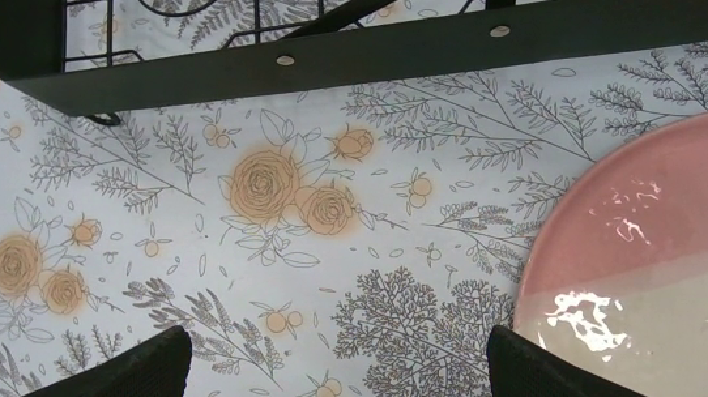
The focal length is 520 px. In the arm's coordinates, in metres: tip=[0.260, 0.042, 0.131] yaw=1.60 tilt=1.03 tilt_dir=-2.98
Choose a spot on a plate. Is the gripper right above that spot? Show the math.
Plate: at (638, 293)
Where the gripper would land: (388, 341)
Offset right in the picture: about 0.119 m
Offset up in the picture: about 0.023 m
Picture right, in the arm's axes = (cos(yaw), sin(yaw)) = (cos(1.60), sin(1.60)) = (-0.029, 1.000)
Picture up, in the arm's axes = (-sin(yaw), cos(yaw)) = (-1.000, -0.029)
Move = offset right * picture right + offset up * picture up = 0.119 * (-0.029, 1.000) + 0.023 * (-1.000, -0.029) = (-0.026, 0.118) m
Target = tip + move = (0.260, 0.042) + (-0.026, 0.118) = (0.234, 0.160) m
Distance to move = sqrt((-0.026)^2 + 0.118^2) = 0.121 m
Lined up (within 0.02 m)? 0.121 >= 0.02, so no
